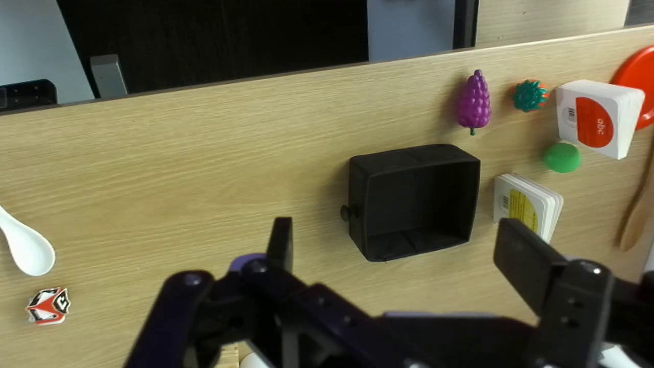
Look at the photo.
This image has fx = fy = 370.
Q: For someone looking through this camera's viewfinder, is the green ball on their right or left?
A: Right.
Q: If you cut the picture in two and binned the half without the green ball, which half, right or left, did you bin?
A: Left.
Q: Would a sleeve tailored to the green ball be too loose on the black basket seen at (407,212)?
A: No.
